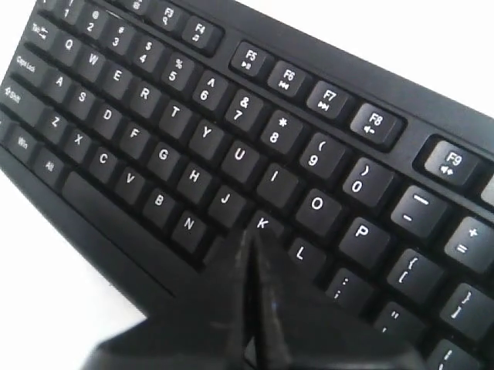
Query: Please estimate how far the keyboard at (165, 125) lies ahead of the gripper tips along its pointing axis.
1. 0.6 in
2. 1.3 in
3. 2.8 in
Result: 3. 2.8 in
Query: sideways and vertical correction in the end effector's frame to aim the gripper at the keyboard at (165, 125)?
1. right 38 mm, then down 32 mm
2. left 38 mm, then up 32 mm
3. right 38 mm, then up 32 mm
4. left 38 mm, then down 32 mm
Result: 2. left 38 mm, then up 32 mm
